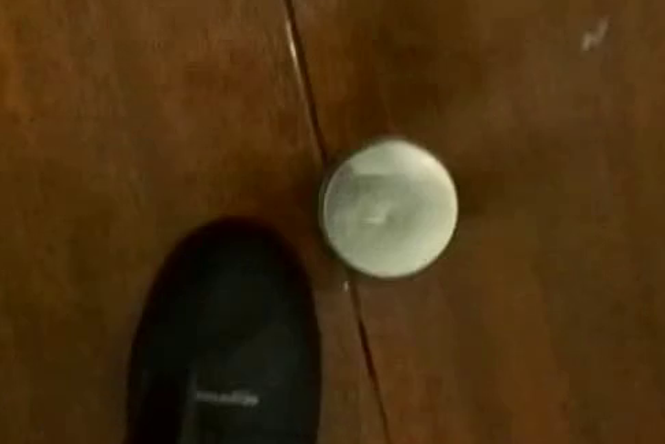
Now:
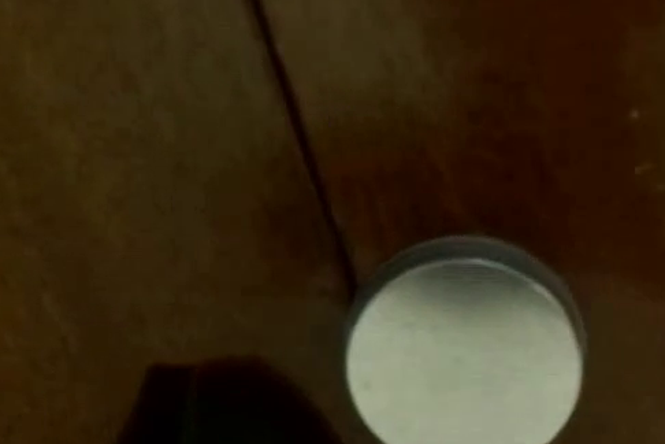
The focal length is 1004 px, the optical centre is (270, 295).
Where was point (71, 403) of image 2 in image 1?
[132, 237]
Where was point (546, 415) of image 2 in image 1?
[434, 239]
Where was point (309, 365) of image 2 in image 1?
[291, 216]
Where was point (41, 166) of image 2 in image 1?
[139, 78]
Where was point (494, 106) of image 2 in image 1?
[413, 63]
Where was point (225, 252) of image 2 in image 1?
[247, 140]
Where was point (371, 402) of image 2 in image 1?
[334, 229]
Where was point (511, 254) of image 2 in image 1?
[417, 147]
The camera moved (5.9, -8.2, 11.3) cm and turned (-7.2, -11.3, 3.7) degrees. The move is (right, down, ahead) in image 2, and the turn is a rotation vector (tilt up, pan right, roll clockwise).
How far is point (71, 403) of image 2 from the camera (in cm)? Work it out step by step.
Same point in image 1: (132, 237)
Lens distortion: small
Without the rotation = (132, 237) rotated by (7.2, 11.3, -3.7) degrees = (323, 112)
Disparity in y = 112 - 403 = -291 px
Pixels from centre = 112 - 295 = -183 px
Depth = (focal length × move down - pixels from centre × move ahead) / disparity = (1004 × (-8.2) - (-183) × 11.3) / (-291) = (-8232.8 - (-2067.9)) / (-291) = -6164.9 / (-291) = 21.2 cm
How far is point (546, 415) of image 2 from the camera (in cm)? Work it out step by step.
Same point in image 1: (434, 239)
Lens distortion: small
Without the rotation = (434, 239) rotated by (7.2, 11.3, -3.7) degrees = (643, 86)
Disparity in y = 86 - 415 = -329 px
Pixels from centre = 86 - 295 = -209 px
Depth = (focal length × move down - pixels from centre × move ahead) / disparity = (1004 × (-8.2) - (-209) × 11.3) / (-329) = (-8232.8 - (-2361.7)) / (-329) = -5871.1 / (-329) = 17.8 cm
